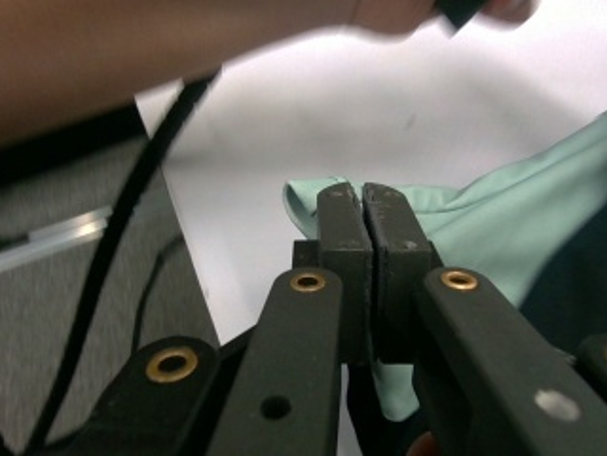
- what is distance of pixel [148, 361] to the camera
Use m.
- I'd say 0.06 m.
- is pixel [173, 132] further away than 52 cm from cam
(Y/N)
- N.
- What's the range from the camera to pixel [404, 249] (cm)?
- Approximately 8 cm.
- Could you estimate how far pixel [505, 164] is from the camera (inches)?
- Estimated at 8 in.
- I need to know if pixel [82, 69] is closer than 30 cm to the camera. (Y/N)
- Y.
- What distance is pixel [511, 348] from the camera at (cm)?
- Somewhere near 6 cm.
